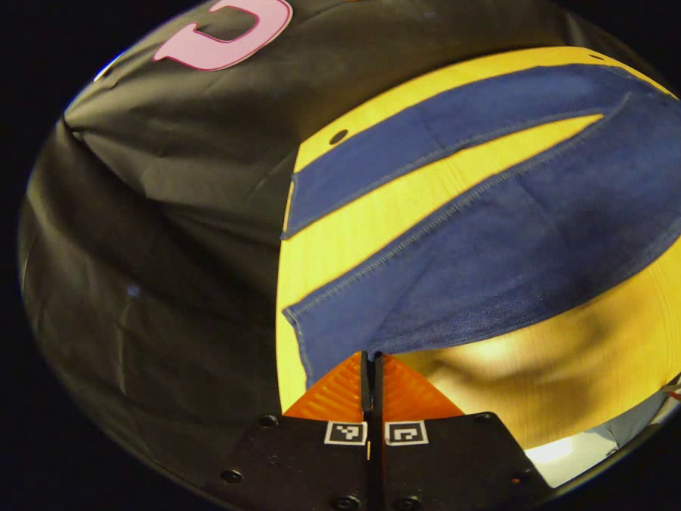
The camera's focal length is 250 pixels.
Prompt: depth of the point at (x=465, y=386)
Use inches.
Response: About 5.9 in.

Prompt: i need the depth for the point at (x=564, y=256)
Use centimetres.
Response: About 13.3 cm.

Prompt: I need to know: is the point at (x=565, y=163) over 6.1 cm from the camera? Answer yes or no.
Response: Yes.

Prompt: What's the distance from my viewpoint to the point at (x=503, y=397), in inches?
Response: About 4.9 in.

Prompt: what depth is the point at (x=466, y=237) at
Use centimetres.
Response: About 20.6 cm.

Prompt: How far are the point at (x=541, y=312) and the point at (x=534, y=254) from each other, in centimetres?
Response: About 5.6 cm.

